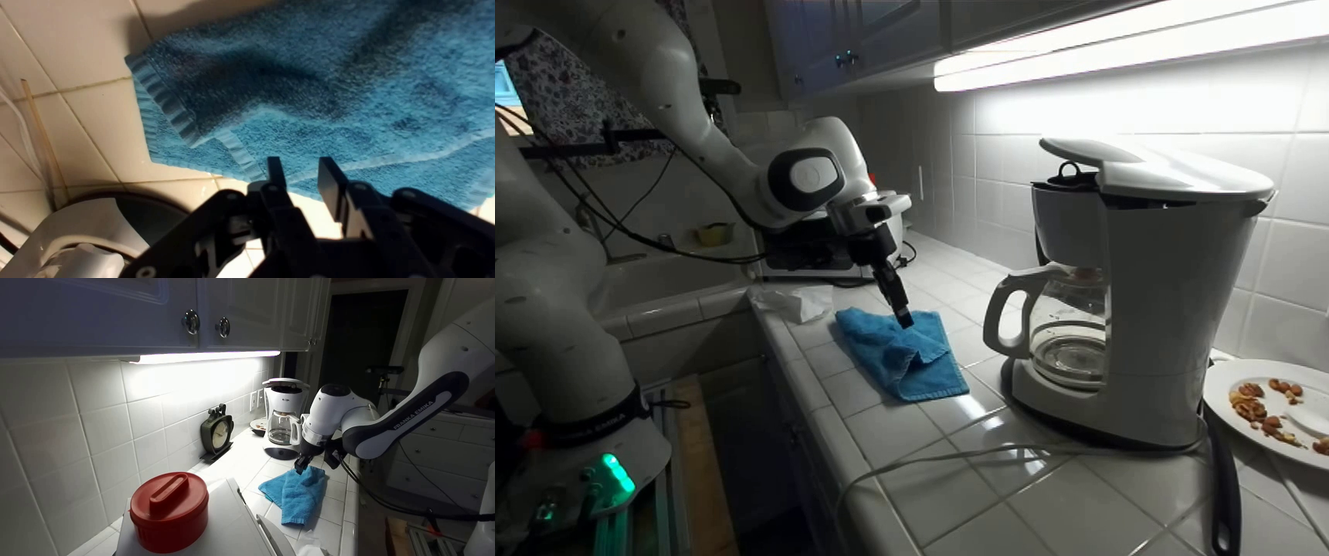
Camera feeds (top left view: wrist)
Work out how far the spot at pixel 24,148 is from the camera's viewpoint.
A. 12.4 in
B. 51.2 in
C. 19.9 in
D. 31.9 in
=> A
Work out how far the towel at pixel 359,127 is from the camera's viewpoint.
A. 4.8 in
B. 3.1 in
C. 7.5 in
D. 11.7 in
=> C
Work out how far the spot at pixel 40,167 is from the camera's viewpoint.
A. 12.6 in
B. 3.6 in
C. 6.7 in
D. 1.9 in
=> A
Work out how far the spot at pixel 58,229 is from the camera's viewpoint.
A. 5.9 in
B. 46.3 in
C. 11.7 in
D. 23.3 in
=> C
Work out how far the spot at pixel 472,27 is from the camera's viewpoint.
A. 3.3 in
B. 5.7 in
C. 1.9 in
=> B
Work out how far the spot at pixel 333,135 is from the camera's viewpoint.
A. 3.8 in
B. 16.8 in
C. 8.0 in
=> C
